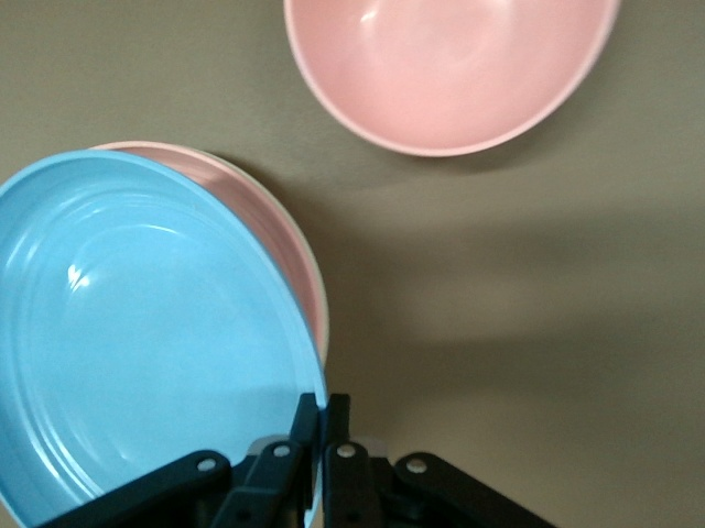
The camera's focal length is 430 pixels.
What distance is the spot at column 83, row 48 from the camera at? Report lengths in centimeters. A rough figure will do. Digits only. 26
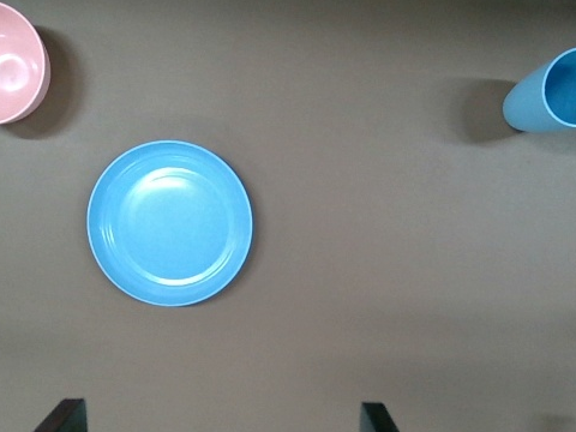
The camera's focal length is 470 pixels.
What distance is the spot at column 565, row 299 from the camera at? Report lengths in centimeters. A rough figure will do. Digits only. 59
